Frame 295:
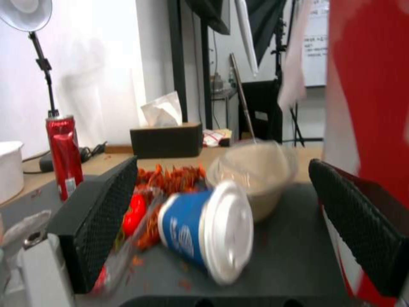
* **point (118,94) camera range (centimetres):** 77.6
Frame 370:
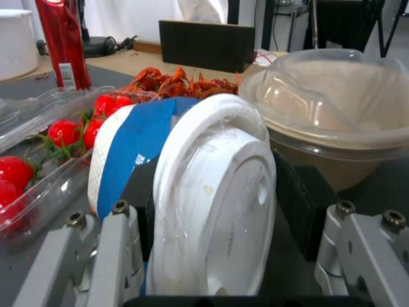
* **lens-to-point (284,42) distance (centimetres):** 152.6
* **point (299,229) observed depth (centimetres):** 9.5
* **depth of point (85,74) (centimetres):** 37.8
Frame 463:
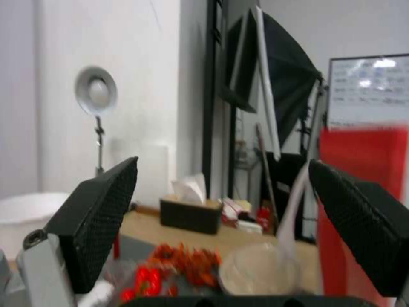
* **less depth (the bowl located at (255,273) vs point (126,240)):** bowl located at (255,273)
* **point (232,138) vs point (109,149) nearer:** point (109,149)
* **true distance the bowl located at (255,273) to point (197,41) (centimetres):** 82.5
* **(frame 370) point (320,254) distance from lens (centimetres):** 8.6
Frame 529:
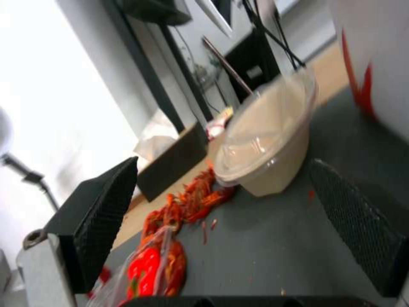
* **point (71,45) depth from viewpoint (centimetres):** 76.9
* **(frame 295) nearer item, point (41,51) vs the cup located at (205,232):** cup located at (205,232)
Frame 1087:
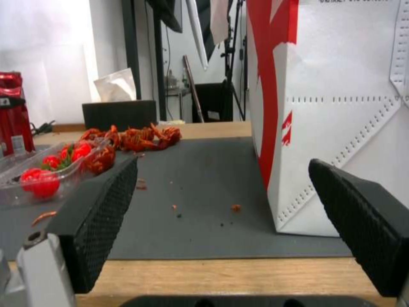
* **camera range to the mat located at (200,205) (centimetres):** 28.2
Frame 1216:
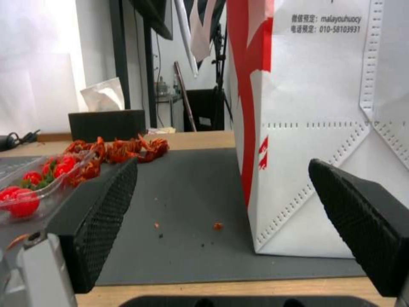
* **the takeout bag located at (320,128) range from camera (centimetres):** 18.6
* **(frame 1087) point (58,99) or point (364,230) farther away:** point (58,99)
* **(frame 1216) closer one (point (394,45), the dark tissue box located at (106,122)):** point (394,45)
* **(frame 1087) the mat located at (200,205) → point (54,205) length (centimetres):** 20.5
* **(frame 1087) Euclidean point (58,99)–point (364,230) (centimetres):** 95.2
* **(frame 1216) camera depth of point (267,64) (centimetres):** 17.8
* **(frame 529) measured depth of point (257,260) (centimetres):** 22.7
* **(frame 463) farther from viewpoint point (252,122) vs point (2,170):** point (252,122)
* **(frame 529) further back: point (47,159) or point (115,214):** point (47,159)
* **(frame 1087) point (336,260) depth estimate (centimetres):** 18.8
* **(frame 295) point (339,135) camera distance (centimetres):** 19.5
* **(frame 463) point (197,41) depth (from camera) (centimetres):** 100.7
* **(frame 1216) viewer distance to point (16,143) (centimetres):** 70.4
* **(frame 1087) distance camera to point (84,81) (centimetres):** 76.6
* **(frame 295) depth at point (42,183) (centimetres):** 60.0
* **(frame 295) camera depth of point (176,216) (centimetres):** 28.6
